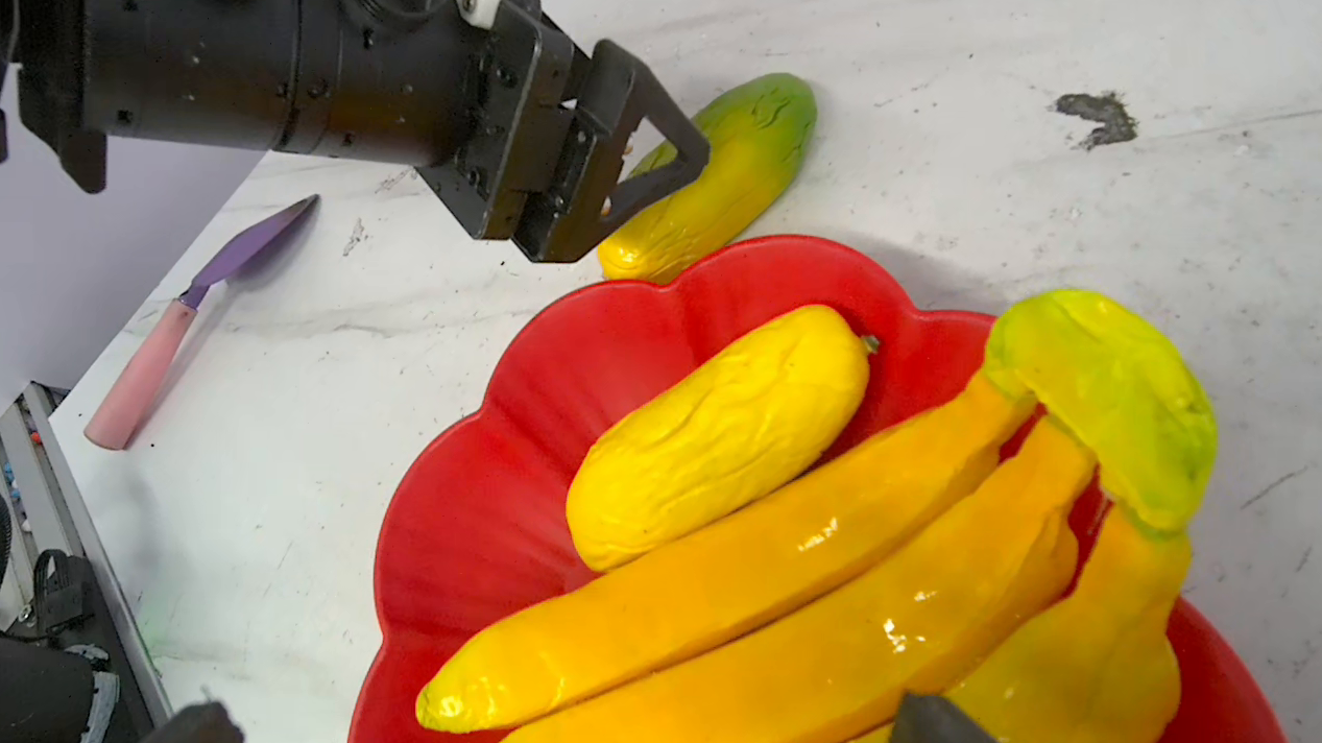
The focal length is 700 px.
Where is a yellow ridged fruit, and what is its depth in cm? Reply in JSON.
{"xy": [729, 434], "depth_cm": 22.6}
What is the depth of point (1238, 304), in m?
0.226
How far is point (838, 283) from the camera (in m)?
0.240
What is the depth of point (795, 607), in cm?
21.6
